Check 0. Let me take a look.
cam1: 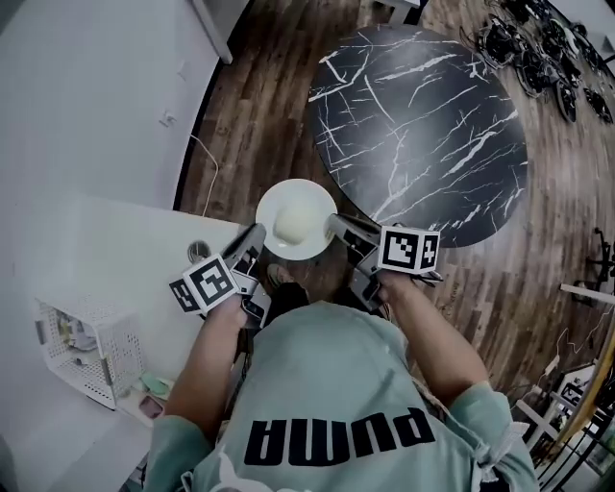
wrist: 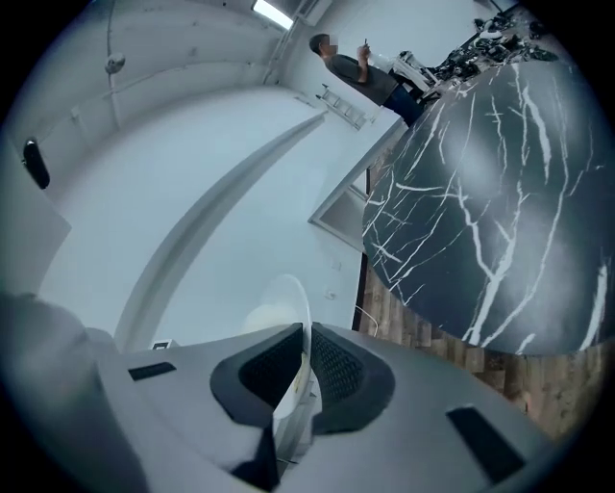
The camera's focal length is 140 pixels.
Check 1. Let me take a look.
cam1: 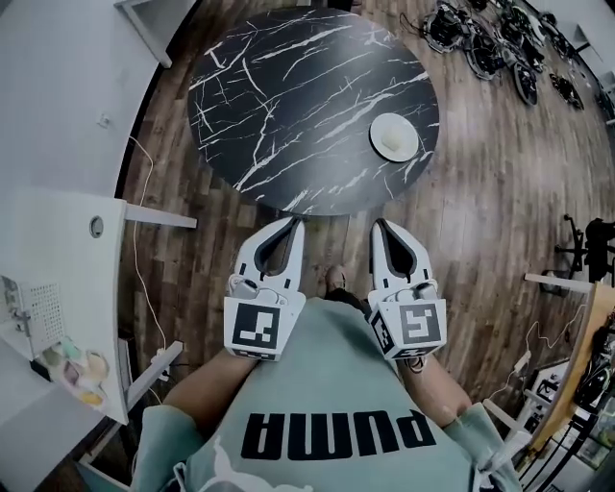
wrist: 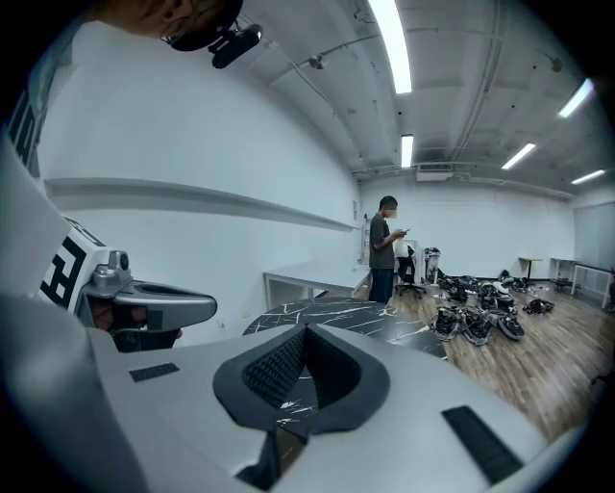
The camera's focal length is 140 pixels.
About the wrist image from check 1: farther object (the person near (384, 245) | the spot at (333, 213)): the spot at (333, 213)
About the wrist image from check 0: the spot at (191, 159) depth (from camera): 834 millimeters
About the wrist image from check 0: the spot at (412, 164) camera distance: 341 millimeters
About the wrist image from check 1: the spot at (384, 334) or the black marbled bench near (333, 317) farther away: the black marbled bench near (333, 317)
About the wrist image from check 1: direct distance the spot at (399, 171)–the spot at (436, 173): 1091 millimeters
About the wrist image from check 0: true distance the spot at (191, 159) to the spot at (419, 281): 1465 millimeters
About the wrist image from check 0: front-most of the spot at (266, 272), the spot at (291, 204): the spot at (266, 272)
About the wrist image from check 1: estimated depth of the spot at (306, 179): 1984 millimeters
